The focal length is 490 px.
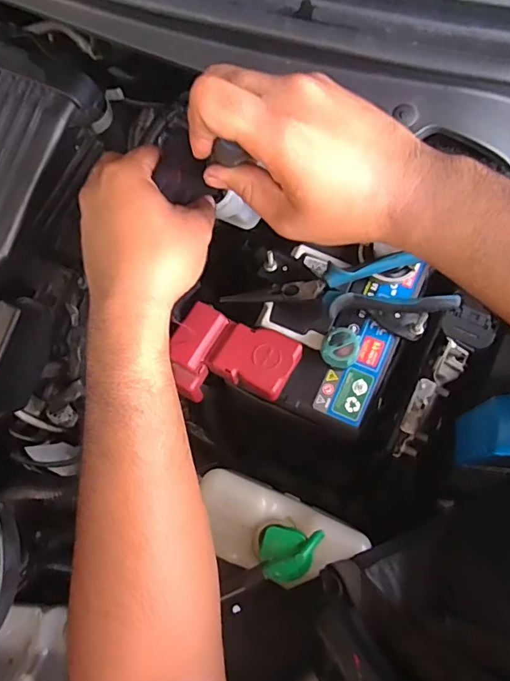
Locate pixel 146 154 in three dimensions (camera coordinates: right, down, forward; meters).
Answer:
(-0.072, -0.123, 0.334)

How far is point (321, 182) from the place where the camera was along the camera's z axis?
24.7 centimetres

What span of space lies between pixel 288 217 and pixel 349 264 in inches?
7.01

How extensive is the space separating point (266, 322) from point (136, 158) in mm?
168

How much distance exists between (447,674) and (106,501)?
0.798 feet

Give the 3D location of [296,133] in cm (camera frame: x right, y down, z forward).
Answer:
(2.0, -9.9, 23.9)

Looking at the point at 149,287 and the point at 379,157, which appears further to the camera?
the point at 149,287

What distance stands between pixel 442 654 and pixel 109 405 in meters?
0.266

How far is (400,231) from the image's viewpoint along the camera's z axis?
0.256 m

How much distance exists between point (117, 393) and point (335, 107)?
0.192 m

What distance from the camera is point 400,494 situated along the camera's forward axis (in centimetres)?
55.6

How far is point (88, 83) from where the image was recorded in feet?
1.435

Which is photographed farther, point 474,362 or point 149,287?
point 474,362

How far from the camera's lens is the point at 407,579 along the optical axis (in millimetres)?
378

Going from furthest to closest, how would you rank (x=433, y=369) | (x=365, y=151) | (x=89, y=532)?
(x=433, y=369), (x=89, y=532), (x=365, y=151)

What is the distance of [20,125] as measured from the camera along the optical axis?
0.438m

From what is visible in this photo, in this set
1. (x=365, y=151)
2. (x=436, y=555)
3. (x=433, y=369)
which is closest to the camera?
(x=365, y=151)

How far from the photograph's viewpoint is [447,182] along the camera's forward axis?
24.6cm

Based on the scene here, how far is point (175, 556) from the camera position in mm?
284

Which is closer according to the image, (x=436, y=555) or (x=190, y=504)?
(x=190, y=504)

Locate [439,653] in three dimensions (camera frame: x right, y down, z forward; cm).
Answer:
(12.1, 20.6, 30.6)

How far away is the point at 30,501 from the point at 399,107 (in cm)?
46.1

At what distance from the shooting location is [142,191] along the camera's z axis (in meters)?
0.310
